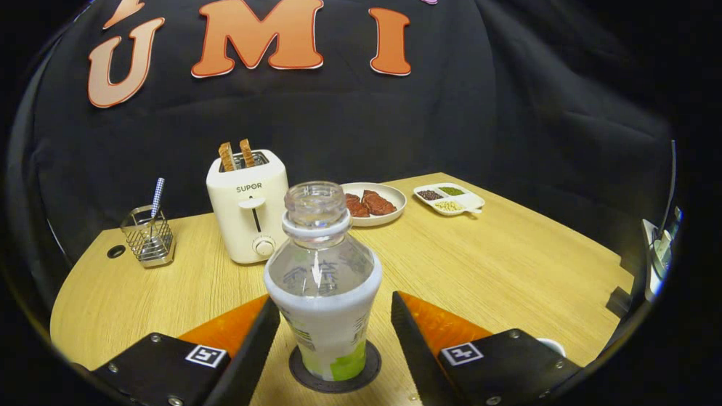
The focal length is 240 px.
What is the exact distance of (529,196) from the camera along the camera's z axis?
0.883m

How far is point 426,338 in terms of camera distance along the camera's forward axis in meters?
0.092

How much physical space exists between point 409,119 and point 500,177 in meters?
0.592

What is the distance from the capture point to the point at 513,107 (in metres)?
0.809

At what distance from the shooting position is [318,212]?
3.77 inches

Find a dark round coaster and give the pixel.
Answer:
[335, 386]

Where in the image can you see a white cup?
[551,344]

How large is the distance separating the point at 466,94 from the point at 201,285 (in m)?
1.041

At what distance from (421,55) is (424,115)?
0.244m

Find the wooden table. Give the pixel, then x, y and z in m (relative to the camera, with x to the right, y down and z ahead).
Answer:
(504, 269), at (0.248, 0.130, 0.340)

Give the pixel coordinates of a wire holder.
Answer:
[148,237]

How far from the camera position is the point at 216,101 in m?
0.428

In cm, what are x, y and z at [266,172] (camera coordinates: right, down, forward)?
(-12.1, -4.5, 29.0)

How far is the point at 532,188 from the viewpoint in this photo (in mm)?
863

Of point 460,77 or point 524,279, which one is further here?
point 460,77

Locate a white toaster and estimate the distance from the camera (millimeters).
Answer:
(248, 211), 280 millimeters

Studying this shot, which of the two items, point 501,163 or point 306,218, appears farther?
point 501,163

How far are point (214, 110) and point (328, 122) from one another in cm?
29.3

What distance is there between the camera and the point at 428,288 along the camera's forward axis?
1.008 feet

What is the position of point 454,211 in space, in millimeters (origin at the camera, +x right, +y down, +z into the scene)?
(208, 23, 502)

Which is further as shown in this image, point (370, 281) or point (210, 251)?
point (210, 251)

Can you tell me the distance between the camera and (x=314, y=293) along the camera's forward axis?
9.8cm
